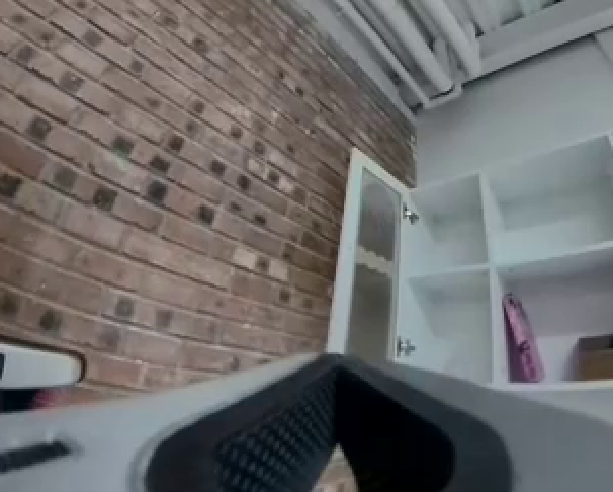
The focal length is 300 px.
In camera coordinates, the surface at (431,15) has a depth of 893 mm.
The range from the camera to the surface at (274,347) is 743 mm.
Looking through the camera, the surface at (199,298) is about 637 mm away.
